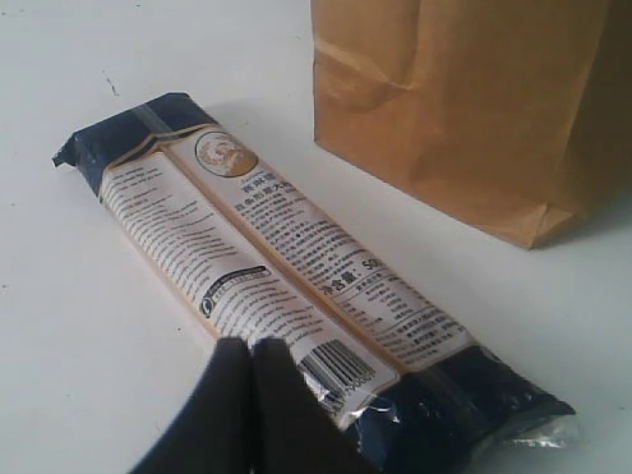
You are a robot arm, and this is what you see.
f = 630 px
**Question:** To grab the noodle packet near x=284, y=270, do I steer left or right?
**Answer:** Right.

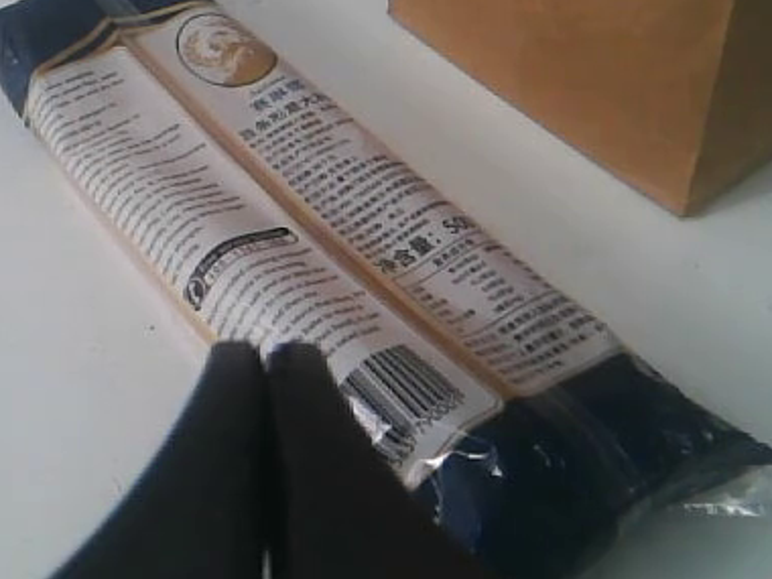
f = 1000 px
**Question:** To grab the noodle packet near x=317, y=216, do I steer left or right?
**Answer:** Right.

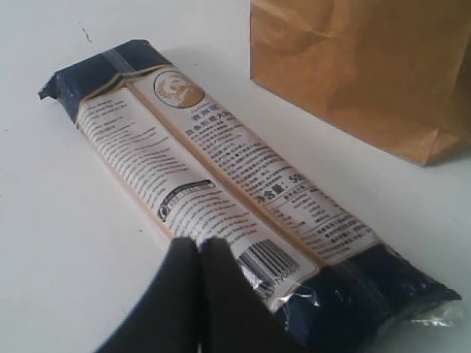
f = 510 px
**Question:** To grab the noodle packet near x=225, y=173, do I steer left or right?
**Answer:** Right.

